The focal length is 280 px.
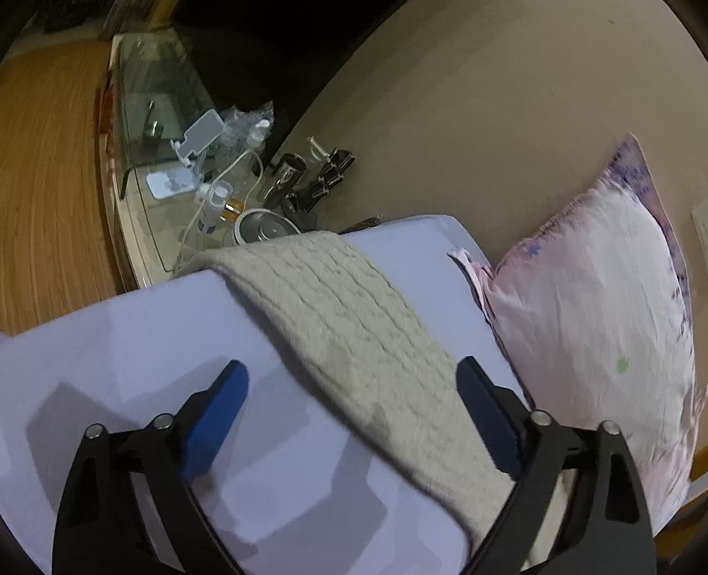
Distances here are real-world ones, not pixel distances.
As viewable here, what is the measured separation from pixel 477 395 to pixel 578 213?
1.113 ft

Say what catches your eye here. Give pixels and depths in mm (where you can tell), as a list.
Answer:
- cluttered bedside table (140, 225)
- lavender bedsheet (140, 335): 88 mm

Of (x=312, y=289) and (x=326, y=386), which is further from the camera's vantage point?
(x=312, y=289)

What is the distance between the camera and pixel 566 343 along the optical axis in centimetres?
24.5

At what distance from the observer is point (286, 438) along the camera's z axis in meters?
0.109

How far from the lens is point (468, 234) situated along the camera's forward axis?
0.444 m

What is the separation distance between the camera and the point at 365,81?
469mm

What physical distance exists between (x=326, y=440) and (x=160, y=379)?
8.0 centimetres

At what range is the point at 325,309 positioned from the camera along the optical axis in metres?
0.150

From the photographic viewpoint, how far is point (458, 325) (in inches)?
9.70

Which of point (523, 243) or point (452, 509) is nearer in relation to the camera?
point (452, 509)

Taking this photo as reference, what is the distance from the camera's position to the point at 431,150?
448 mm

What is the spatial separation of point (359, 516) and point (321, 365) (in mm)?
83

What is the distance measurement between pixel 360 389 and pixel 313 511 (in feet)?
0.225

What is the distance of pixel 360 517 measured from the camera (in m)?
0.105

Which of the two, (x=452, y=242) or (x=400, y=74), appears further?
(x=400, y=74)

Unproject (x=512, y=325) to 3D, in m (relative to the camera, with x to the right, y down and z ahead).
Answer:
(0.182, 0.045, 0.285)

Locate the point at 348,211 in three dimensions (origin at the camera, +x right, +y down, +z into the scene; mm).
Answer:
(-12, -160, 577)
